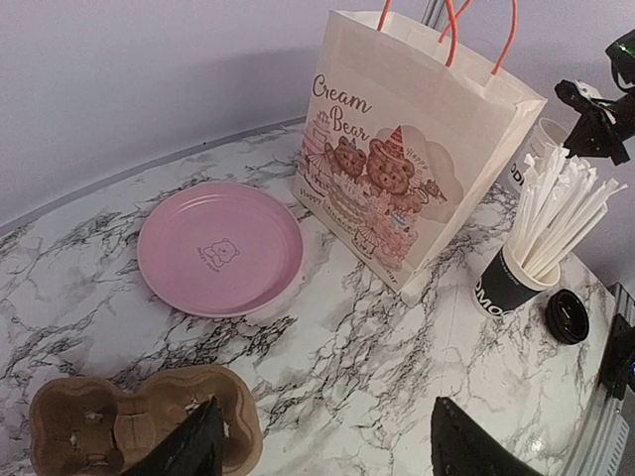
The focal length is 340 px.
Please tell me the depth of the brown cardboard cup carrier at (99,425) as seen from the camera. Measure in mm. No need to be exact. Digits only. 239
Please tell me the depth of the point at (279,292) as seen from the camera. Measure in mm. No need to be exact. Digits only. 357
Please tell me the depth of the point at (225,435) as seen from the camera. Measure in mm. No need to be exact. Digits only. 263
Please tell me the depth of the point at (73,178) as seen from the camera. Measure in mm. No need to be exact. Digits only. 405
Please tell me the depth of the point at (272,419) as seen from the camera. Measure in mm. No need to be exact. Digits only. 290
